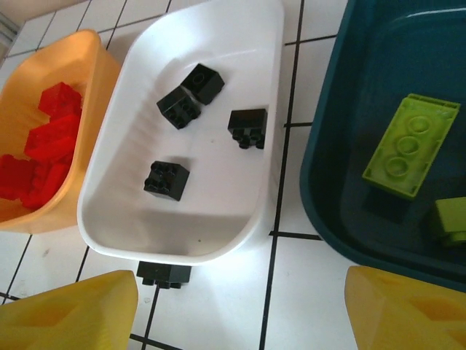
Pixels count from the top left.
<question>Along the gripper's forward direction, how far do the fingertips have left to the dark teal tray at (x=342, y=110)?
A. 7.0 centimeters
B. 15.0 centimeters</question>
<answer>B</answer>
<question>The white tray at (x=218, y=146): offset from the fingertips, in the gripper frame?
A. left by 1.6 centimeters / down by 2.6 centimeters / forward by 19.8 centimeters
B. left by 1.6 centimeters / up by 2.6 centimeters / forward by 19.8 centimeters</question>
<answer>A</answer>
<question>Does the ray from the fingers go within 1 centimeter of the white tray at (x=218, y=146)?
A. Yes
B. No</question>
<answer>B</answer>
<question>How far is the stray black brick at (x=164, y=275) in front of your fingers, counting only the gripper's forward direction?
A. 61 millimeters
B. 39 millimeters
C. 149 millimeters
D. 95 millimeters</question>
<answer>D</answer>
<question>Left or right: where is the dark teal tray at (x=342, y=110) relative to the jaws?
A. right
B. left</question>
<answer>A</answer>
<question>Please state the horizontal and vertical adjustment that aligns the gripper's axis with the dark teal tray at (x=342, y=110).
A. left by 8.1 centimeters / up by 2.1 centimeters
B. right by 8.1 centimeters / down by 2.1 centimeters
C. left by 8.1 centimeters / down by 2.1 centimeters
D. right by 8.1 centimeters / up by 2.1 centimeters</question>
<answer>D</answer>
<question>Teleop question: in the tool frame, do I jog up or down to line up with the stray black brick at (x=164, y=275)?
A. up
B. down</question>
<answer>B</answer>
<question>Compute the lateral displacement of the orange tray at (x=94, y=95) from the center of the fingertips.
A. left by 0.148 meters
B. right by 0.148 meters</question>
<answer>A</answer>
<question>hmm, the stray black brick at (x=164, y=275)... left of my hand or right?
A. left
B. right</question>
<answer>A</answer>
